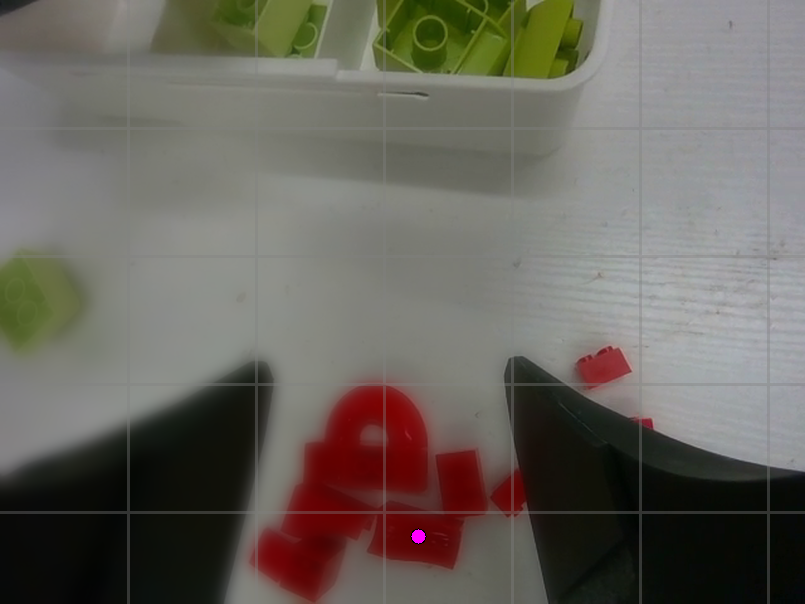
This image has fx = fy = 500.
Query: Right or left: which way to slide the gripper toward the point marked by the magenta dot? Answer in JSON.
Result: {"value": "right"}
